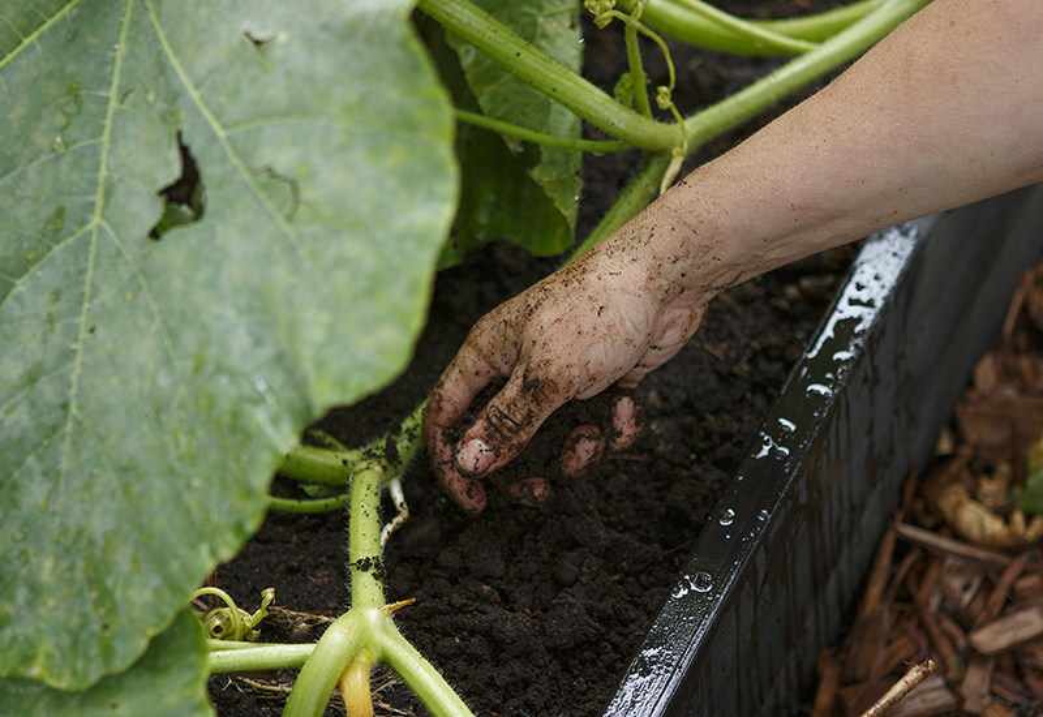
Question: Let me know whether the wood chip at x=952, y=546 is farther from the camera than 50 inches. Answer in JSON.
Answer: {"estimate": false}

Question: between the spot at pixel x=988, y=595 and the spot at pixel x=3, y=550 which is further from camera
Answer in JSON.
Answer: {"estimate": "spot at pixel x=988, y=595"}

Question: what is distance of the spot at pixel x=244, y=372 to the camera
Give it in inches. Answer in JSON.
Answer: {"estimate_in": 16.3}

